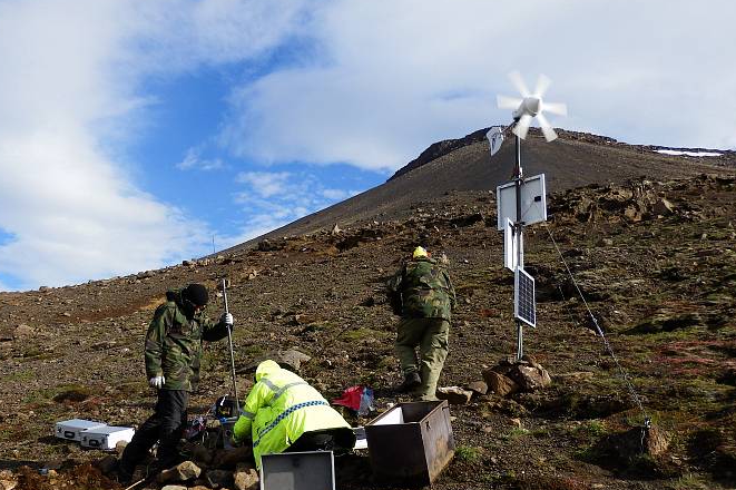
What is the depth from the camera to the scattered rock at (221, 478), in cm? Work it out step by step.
Edges: (205, 478), (233, 478)
Actual size parallel to the image plane ≈ 28.7 cm
Apparent size = 233 - 205 = 28 px
Focal length ≈ 640 px
Depth = focal length · actual size / apparent size = 640 · 28.7 / 28 = 656.0 cm
